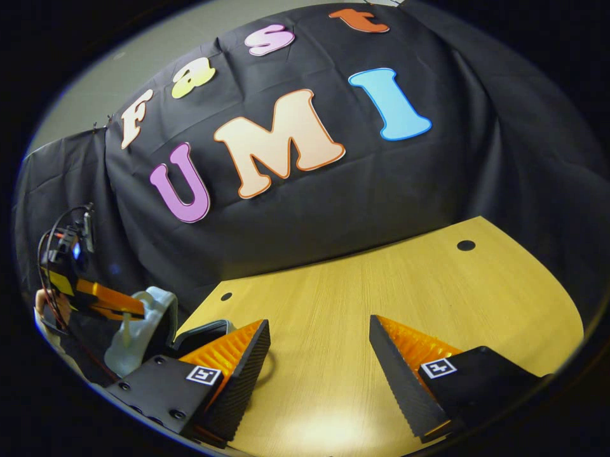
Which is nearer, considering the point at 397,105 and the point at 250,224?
the point at 397,105

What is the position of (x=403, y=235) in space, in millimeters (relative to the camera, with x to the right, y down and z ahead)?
(328, 26, 626)

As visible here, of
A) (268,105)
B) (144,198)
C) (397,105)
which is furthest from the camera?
(144,198)

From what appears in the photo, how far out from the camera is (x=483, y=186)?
0.50 m

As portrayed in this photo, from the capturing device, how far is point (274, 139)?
0.57 m

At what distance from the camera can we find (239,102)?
0.55 metres

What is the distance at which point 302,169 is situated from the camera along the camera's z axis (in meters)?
0.59

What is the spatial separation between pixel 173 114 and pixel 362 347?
106.5 centimetres

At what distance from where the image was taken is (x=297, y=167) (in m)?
0.59

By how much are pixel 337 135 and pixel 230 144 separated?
34.6 cm

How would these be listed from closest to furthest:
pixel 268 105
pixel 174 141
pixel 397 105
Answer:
pixel 397 105
pixel 268 105
pixel 174 141

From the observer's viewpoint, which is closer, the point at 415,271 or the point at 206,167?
the point at 415,271

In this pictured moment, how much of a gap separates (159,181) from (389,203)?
0.88m

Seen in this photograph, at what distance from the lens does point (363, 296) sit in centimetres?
48.5

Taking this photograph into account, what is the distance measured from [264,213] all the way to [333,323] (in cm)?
43.3

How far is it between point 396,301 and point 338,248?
11.90 inches

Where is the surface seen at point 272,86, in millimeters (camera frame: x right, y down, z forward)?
(-118, -539, 515)

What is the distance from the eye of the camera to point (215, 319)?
23.46 inches

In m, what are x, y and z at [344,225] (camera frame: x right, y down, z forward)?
(0.124, -0.013, 0.640)

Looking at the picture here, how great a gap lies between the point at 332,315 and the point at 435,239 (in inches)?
16.93

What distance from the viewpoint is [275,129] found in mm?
561

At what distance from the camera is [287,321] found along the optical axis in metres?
0.49

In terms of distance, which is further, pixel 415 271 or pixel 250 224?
pixel 250 224
